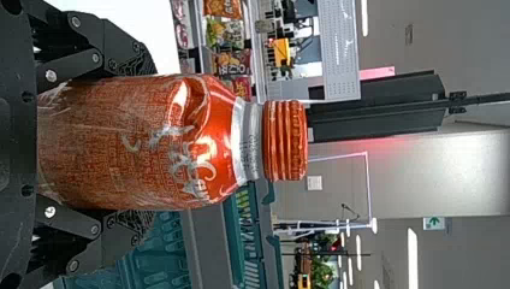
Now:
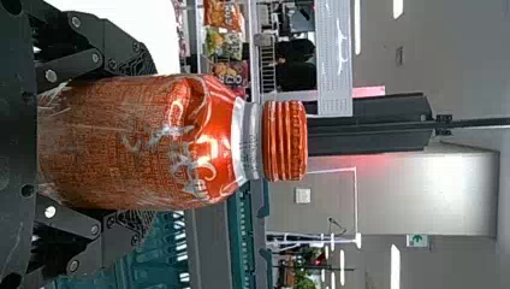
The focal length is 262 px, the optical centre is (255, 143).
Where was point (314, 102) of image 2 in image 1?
[320, 87]
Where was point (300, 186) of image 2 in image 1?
[311, 173]
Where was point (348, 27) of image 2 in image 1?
[352, 6]
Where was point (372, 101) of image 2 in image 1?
[381, 83]
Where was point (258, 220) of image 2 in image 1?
[263, 208]
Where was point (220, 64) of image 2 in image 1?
[223, 54]
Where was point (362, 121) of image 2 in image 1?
[372, 103]
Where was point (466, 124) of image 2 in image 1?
[481, 100]
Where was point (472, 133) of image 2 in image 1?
[489, 110]
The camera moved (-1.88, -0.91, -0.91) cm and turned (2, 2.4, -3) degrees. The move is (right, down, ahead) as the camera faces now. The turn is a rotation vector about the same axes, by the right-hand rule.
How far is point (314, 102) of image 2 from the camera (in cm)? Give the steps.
In image 1: (320, 87)
Lens distortion: small
Without the rotation = (320, 87) rotated by (-2, -2.4, 3) degrees = (311, 100)
Disparity in x = 311 − 314 = -3 px, too small to triangulate
Estimated depth ≈ 161.7 cm
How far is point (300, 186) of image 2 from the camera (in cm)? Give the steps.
In image 1: (311, 173)
Lens distortion: small
Without the rotation = (311, 173) rotated by (-2, -2.4, 3) degrees = (298, 185)
Disparity in x = 298 − 300 = -2 px, too small to triangulate
Estimated depth ≈ 229.5 cm
